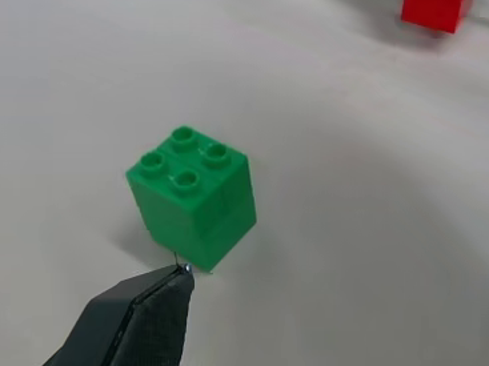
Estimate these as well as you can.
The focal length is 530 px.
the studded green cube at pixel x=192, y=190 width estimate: 4.7 centimeters.
